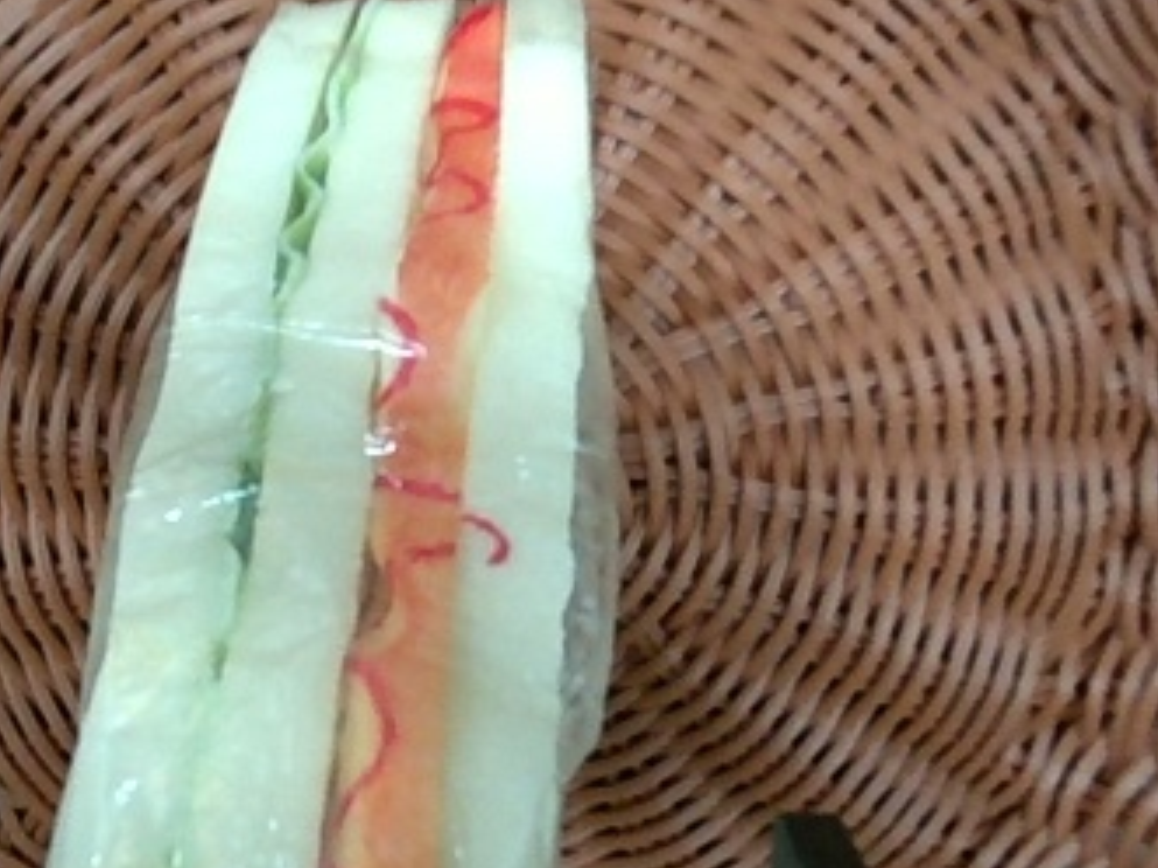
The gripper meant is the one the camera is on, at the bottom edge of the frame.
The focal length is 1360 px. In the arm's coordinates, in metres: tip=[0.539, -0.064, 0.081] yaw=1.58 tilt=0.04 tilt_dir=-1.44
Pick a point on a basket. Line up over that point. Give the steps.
Basket: at (1089, 243)
Where the gripper would land: (381, 834)
Error right in the image: about 0.107 m
Error up in the image: about 0.066 m
Image right, in the arm's axes = (cos(yaw), sin(yaw)) = (cos(1.58), sin(1.58)) = (-0.009, 1.000)
Image up, in the arm's axes = (-sin(yaw), cos(yaw)) = (-1.000, -0.009)
Move = error right * image right + error up * image up = 0.107 * (-0.009, 1.000) + 0.066 * (-1.000, -0.009) = (-0.067, 0.106) m
Target = tip + move = (0.539, -0.064) + (-0.067, 0.106) = (0.472, 0.042) m
Distance to move = sqrt((-0.067)^2 + 0.106^2) = 0.125 m
Lined up before moving (within 0.02 m)? 0.125 >= 0.02, so no
